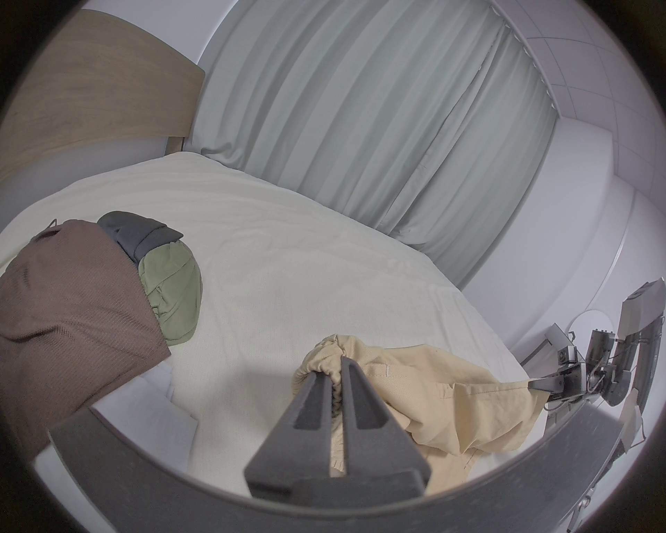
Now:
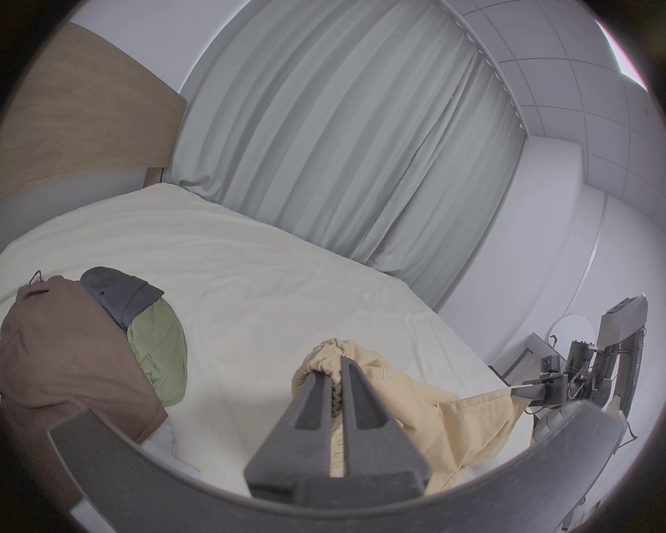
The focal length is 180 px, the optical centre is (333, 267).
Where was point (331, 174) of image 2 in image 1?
[355, 139]
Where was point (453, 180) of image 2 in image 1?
[483, 153]
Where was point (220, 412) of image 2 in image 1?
[230, 354]
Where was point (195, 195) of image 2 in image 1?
[217, 162]
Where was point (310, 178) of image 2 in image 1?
[334, 143]
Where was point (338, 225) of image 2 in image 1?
[362, 193]
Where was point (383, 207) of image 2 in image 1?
[410, 176]
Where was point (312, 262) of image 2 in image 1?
[336, 226]
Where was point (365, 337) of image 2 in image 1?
[389, 298]
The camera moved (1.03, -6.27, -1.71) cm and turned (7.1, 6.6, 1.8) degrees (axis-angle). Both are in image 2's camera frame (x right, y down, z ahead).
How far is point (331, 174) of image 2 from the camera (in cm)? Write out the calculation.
Match in image 1: (355, 139)
Lens distortion: too large to triangulate
Depth by eye ~ 103.2 cm
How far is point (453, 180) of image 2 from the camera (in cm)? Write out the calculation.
Match in image 1: (483, 153)
Lens distortion: too large to triangulate
Depth by eye ~ 125.3 cm
